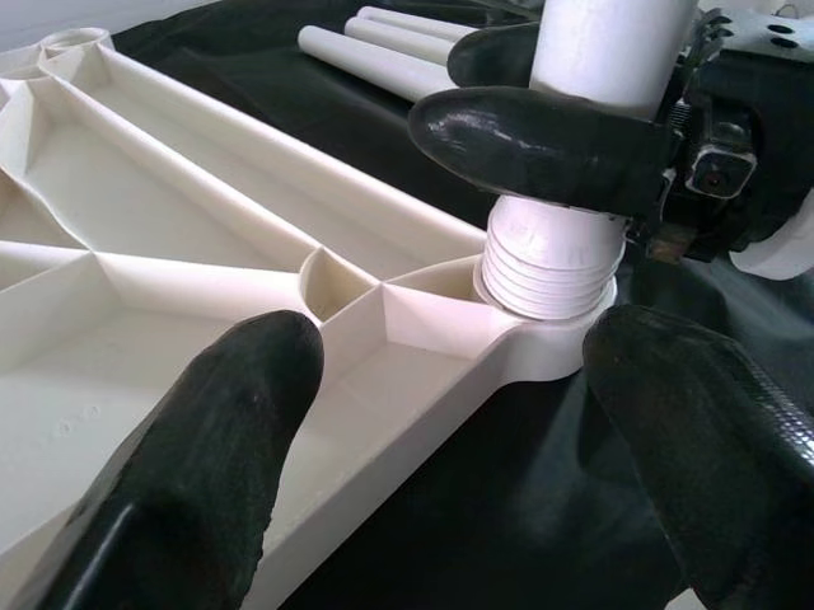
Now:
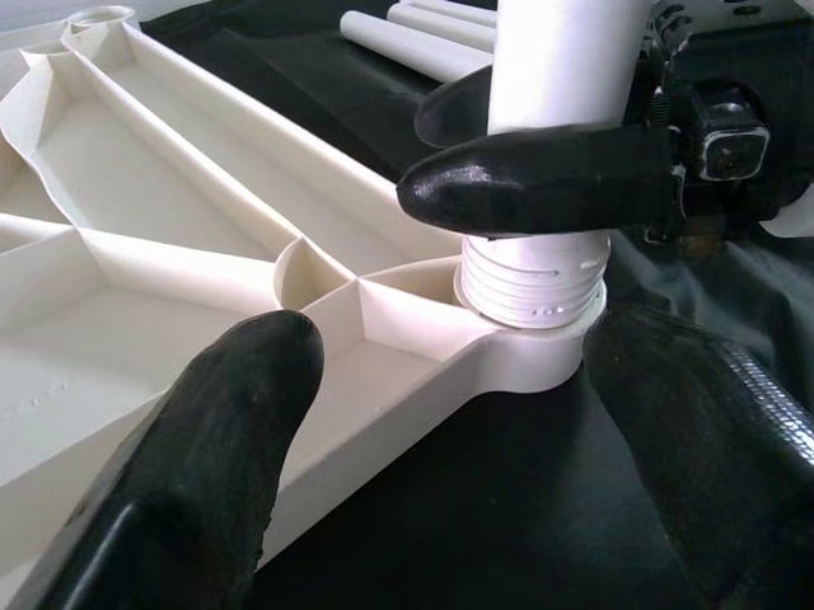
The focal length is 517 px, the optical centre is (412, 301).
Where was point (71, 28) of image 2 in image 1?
[46, 53]
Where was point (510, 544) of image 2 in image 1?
[527, 531]
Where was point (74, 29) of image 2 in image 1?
[49, 54]
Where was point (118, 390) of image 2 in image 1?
[138, 408]
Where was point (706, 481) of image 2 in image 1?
on the gripper
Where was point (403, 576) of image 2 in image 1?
[429, 568]
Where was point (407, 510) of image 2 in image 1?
[427, 506]
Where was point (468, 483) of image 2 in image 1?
[482, 477]
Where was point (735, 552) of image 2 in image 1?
on the gripper
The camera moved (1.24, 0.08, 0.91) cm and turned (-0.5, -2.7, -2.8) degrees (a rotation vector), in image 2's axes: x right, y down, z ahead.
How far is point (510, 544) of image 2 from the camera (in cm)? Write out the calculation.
Same point in image 1: (527, 531)
Lens distortion: small
Without the rotation = (527, 531) rotated by (0.5, 2.7, 2.8) degrees = (541, 534)
Shift in x = 541 - 510 = 31 px
Pixels from centre = 541 - 412 = 129 px
Depth = (focal length * move right - pixels from centre * move ahead) / shift = (517 * 1.24 - 129 * 0.91) / 31 = (641.08 - 117.39) / 31 = 523.69 / 31 = 16.9 cm
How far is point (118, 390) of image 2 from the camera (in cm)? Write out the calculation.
Same point in image 1: (138, 408)
Lens distortion: small
Without the rotation = (138, 408) rotated by (0.5, 2.7, 2.8) degrees = (164, 388)
Shift in x = 164 - 118 = 46 px
Pixels from centre = 164 - 412 = -248 px
Depth = (focal length * move right - pixels from centre * move ahead) / shift = (517 * 1.24 - (-248) * 0.91) / 46 = (641.08 - (-225.68)) / 46 = 866.76 / 46 = 18.8 cm
